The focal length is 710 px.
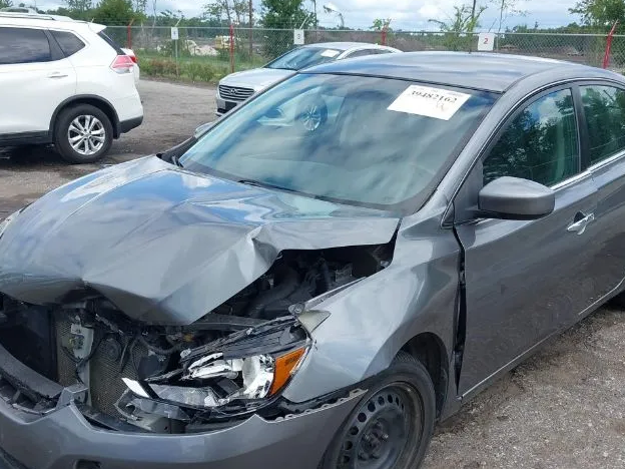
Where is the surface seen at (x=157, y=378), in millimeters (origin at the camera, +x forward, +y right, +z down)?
(2298, -506, 470)

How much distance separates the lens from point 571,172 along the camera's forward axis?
3.72 meters

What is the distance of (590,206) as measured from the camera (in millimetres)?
3734

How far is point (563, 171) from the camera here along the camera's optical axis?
3661mm

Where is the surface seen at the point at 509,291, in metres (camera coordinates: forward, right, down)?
(3.21, 0.90, 0.26)

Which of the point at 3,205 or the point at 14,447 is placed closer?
the point at 14,447

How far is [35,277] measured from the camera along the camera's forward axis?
8.28 feet

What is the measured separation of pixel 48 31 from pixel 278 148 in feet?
22.1

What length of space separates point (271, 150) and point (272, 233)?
1.05 m

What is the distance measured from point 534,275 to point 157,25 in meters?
28.9

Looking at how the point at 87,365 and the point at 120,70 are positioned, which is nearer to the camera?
the point at 87,365

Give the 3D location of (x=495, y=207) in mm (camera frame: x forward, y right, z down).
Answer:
(2902, 749, -108)

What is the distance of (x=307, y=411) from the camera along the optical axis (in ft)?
7.46

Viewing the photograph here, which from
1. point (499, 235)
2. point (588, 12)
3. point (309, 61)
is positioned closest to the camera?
point (499, 235)

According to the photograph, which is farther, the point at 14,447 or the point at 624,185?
the point at 624,185

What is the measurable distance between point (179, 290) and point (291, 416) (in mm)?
552

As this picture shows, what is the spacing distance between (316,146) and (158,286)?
1354mm

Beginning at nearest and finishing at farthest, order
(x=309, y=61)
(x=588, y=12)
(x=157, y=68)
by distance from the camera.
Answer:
1. (x=309, y=61)
2. (x=588, y=12)
3. (x=157, y=68)

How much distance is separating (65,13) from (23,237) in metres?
46.0

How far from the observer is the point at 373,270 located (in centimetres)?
267

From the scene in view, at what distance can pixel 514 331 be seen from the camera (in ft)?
11.0

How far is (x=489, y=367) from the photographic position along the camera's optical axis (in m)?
3.27

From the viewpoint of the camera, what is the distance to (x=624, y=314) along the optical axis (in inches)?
195
